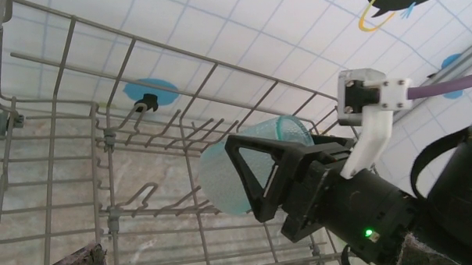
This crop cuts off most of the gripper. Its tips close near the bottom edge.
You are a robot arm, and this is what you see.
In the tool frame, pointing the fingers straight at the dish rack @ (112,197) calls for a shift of 7 inches left and 6 inches down.
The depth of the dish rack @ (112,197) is 15 inches.
